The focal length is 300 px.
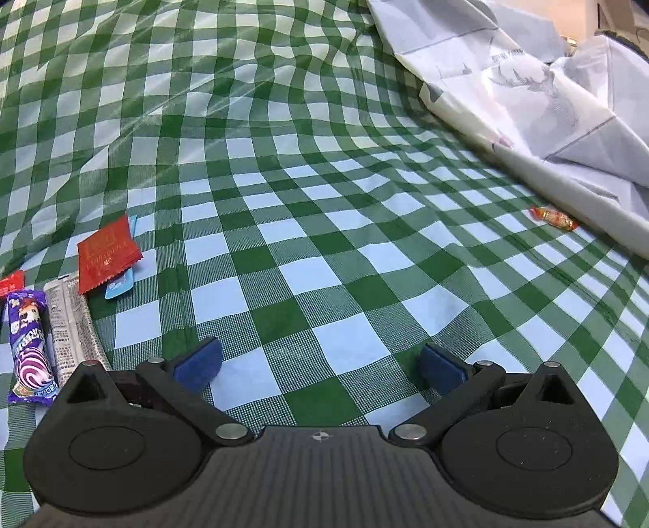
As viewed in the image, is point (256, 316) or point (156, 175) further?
point (156, 175)

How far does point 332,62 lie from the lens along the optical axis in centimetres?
38.5

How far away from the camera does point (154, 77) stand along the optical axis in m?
0.262

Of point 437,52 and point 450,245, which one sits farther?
point 437,52

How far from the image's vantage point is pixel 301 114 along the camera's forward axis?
0.365 m

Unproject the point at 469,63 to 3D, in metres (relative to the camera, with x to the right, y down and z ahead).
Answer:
(0.287, -0.404, 0.435)

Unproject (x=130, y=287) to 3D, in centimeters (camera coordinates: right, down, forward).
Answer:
(-12.1, 1.0, 16.6)

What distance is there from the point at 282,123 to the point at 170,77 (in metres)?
0.157

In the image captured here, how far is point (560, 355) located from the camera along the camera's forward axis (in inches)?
5.34

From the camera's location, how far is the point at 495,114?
437 mm

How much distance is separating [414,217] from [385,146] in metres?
0.193

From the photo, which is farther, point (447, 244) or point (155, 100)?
point (155, 100)

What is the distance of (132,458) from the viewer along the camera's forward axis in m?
0.041

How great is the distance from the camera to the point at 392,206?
264 millimetres

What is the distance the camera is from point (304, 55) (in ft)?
1.167

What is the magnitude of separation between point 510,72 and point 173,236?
0.642 metres

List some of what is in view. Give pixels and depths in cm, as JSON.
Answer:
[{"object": "pale printed fabric", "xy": [527, 102], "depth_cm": 41.2}, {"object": "small orange sweet", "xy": [554, 217], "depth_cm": 27.3}, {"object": "green-and-white checked cloth", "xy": [325, 284], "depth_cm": 18.2}]

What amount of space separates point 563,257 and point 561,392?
0.772 feet
